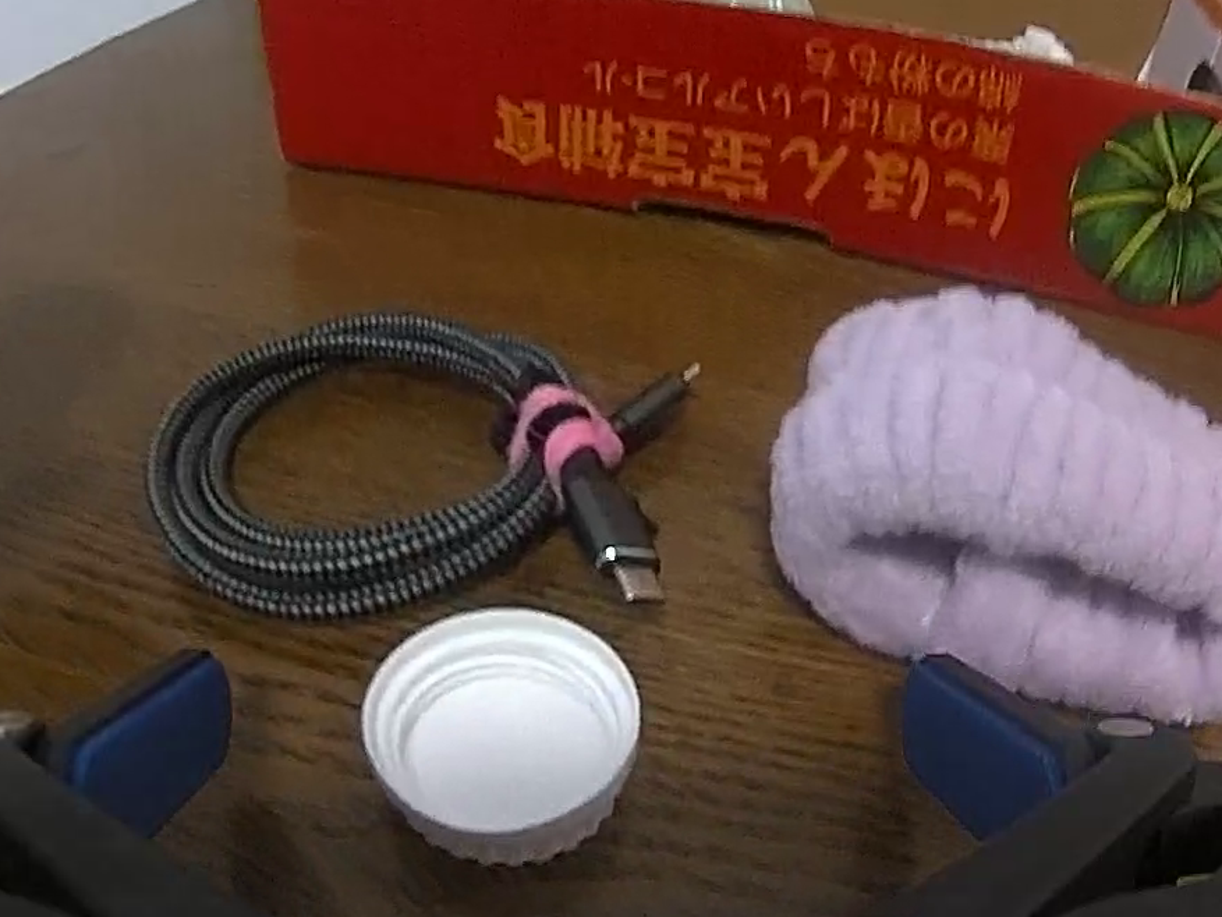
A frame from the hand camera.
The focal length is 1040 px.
depth check: moving the box at [431, 43] to the white plastic bottle cap at [500, 717], does it go closer to the camera or farther from it?
1. closer
2. farther
Answer: 1
Would a 6 cm gap between the fingers be too small for the white plastic bottle cap at [500, 717]?
1. Yes
2. No
Answer: 2
Toward the white plastic bottle cap at [500, 717] in the image: is the box at [431, 43] moved up or down?
1. down
2. up
Answer: 1
